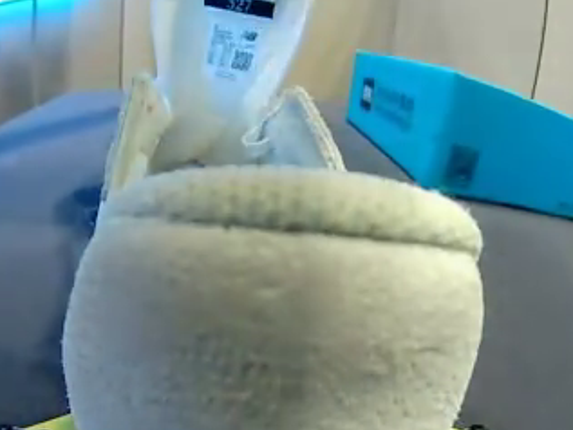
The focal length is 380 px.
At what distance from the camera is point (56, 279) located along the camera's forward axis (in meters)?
0.20

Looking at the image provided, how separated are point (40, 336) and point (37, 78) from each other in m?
2.04

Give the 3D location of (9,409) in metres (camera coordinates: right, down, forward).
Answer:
(-0.115, 0.078, 0.112)

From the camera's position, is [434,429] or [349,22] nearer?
[434,429]

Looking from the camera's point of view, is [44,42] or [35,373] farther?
[44,42]

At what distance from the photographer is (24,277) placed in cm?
19.1

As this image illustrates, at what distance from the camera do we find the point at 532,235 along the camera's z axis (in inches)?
14.50

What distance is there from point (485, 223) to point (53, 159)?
48.2 cm

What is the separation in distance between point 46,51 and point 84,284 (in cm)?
212.7

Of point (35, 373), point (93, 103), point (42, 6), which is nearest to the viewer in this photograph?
point (35, 373)

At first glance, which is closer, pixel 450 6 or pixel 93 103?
pixel 93 103

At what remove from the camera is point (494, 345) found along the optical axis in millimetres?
198

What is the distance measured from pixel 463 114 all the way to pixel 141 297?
411 mm

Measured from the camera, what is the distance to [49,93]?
65.83 inches

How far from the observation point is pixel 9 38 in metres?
1.46

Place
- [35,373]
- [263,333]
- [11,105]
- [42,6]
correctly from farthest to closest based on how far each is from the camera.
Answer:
[11,105], [42,6], [35,373], [263,333]

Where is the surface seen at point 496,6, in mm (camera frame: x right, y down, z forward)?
(1088, -1100, 1525)

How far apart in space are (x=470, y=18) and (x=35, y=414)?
2125 millimetres

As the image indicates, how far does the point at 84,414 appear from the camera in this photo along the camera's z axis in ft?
0.18

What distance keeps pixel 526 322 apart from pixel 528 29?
2009 mm

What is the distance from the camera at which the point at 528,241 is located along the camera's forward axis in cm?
35.0

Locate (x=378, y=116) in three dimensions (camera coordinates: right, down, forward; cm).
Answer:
(14.4, -15.4, 56.8)

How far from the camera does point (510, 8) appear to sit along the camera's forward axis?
1504 millimetres
